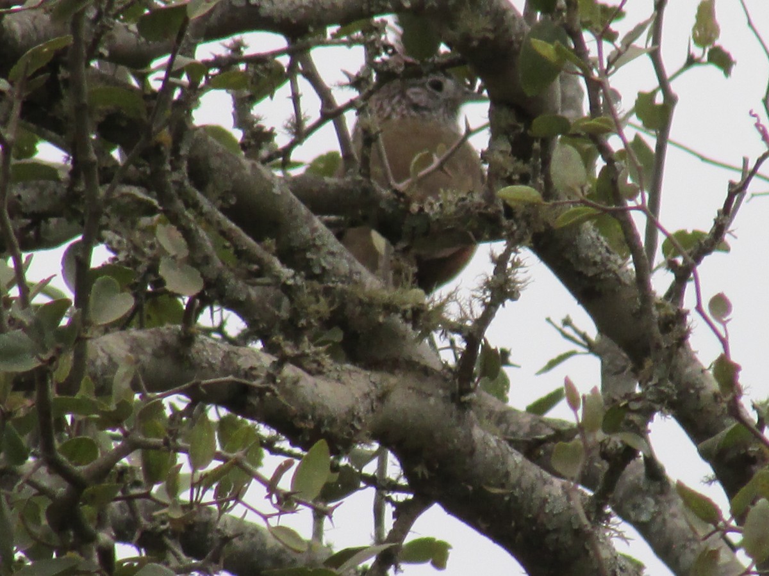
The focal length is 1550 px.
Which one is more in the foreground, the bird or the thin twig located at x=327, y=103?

Pretty sure it's the thin twig.

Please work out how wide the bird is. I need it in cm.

Something like 5 cm.

